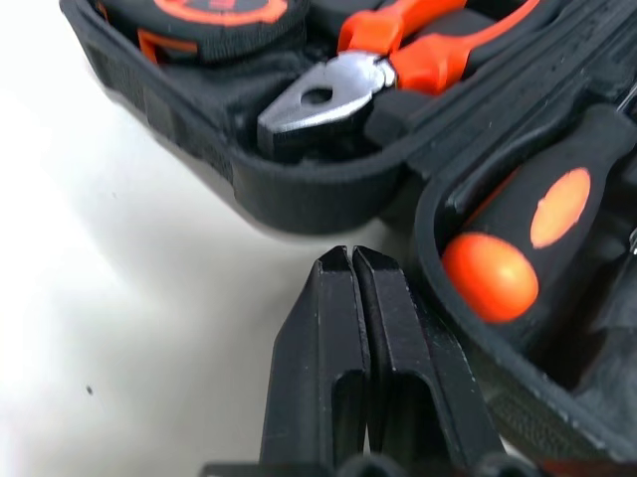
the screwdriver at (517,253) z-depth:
0.079m
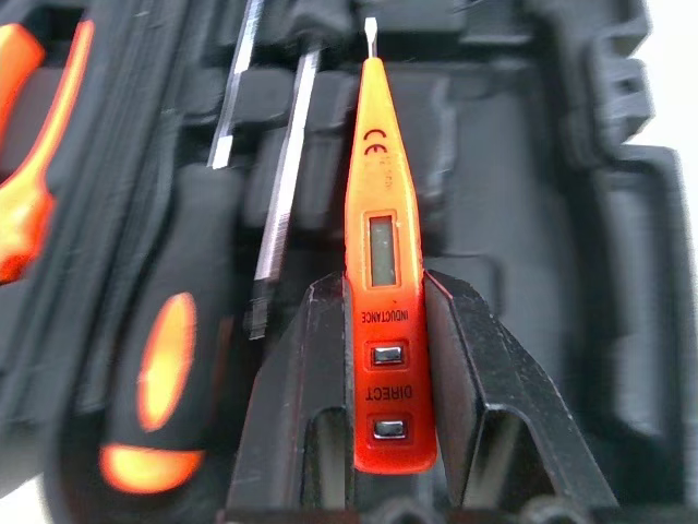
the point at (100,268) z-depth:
0.102m
